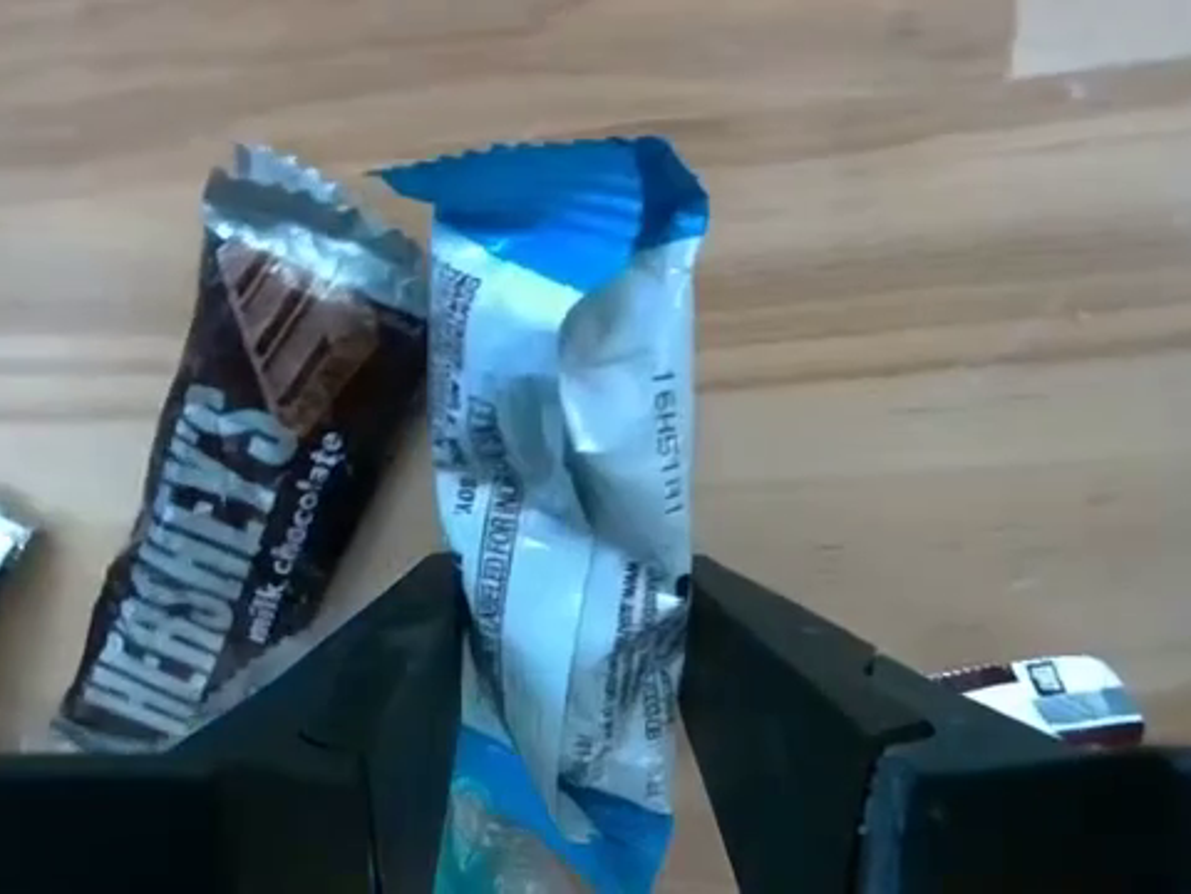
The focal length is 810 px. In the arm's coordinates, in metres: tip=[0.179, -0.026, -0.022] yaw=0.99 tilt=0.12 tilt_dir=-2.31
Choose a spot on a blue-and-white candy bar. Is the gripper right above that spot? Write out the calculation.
Blue-and-white candy bar: at (562, 423)
Spot straight below the gripper: (582, 584)
Error right in the picture ≈ -0.002 m
Error up in the picture ≈ 0.029 m
Picture right, in the arm's axes = (cos(yaw), sin(yaw)) = (cos(0.99), sin(0.99)) = (0.549, 0.836)
Picture up, in the arm's axes = (-sin(yaw), cos(yaw)) = (-0.836, 0.549)
Move = error right × picture right + error up × picture up = -0.002 × (0.549, 0.836) + 0.029 × (-0.836, 0.549) = (-0.025, 0.014) m
Target = tip + move = (0.179, -0.026) + (-0.025, 0.014) = (0.154, -0.012) m
Length of the move = √((-0.025)² + 0.014²) = 0.029 m
Lined up (within 0.02 m)? 0.029 ≥ 0.02, so no
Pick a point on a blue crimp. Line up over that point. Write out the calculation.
Blue crimp: at (549, 185)
Spot straight below the gripper: (582, 584)
Error right in the picture ≈ -0.004 m
Error up in the picture ≈ 0.052 m
Picture right, in the arm's axes = (cos(yaw), sin(yaw)) = (cos(0.99), sin(0.99)) = (0.549, 0.836)
Picture up, in the arm's axes = (-sin(yaw), cos(yaw)) = (-0.836, 0.549)
Move = error right × picture right + error up × picture up = -0.004 × (0.549, 0.836) + 0.052 × (-0.836, 0.549) = (-0.046, 0.025) m
Target = tip + move = (0.179, -0.026) + (-0.046, 0.025) = (0.133, -0.001) m
Length of the move = √((-0.046)² + 0.025²) = 0.052 m
Lined up to begin with (within 0.02 m)? 0.052 ≥ 0.02, so no
